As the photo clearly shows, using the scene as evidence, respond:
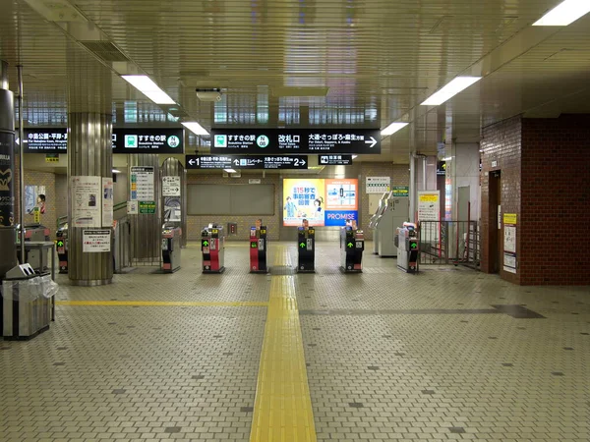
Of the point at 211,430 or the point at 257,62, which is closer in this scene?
the point at 211,430

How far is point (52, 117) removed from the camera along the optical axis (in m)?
11.0

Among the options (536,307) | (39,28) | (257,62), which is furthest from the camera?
(536,307)

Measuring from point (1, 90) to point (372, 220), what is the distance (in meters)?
12.5

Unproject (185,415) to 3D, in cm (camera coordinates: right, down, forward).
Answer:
(-85, 152, 392)

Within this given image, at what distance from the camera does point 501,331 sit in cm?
651

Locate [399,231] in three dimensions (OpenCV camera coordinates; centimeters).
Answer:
(278, 27, 1335)

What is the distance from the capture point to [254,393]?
436cm

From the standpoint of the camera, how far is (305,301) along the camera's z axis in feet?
28.3

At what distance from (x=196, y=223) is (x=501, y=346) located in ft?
63.6

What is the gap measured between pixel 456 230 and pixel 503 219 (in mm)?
3178

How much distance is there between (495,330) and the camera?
6559 millimetres

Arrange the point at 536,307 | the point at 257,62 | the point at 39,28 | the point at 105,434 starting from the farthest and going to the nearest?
1. the point at 536,307
2. the point at 257,62
3. the point at 39,28
4. the point at 105,434

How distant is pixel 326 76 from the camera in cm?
718

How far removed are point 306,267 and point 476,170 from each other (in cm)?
588

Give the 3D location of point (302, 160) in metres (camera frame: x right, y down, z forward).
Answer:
(0.20, -1.64, 13.63)

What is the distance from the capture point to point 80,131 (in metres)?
10.1

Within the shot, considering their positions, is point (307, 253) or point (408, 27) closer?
point (408, 27)

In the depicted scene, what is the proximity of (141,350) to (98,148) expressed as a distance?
584 centimetres

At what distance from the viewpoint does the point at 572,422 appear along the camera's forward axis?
3.79 metres

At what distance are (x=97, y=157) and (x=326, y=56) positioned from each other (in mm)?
5985

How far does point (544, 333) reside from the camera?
6.41 meters

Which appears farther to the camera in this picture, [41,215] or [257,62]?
[41,215]
